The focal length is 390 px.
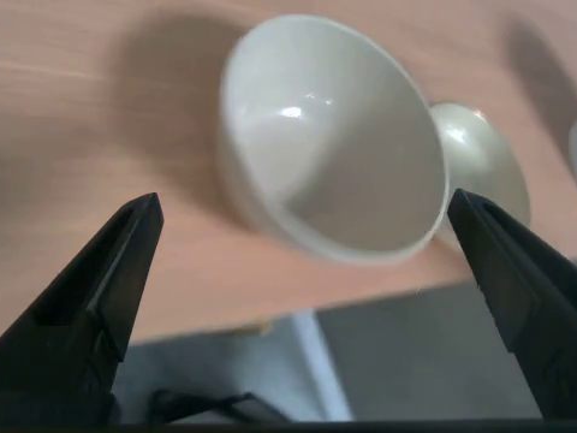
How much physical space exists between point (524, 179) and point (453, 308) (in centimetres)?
34.0

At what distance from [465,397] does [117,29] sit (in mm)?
731

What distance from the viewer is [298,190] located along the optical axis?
24.7 cm

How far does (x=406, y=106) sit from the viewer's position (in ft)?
0.798

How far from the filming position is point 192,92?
23.4cm

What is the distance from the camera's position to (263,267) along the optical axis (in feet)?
0.712

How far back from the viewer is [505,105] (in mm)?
455

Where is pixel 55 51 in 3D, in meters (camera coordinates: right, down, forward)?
(-0.121, -0.086, 0.200)

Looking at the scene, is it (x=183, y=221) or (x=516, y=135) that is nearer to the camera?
(x=183, y=221)

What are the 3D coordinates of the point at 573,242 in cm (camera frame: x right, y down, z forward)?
(30.8, 2.8, 42.6)

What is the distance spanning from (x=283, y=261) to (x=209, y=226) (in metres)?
0.047

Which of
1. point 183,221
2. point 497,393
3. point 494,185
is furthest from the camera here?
point 497,393

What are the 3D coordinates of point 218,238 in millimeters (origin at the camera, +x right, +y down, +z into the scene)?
(-38, 12, 209)

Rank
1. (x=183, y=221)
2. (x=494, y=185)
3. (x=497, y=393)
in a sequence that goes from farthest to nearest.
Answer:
(x=497, y=393) > (x=494, y=185) > (x=183, y=221)

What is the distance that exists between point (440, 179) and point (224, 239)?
12.8cm

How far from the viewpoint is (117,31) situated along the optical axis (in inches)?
8.75

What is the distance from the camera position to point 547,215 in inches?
16.29

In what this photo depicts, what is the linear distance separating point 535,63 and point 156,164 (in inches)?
22.66

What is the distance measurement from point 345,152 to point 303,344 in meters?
0.924

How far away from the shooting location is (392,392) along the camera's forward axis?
32.46 inches

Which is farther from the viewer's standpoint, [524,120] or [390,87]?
[524,120]

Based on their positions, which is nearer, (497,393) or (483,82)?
(483,82)

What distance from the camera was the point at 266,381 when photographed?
1.011m
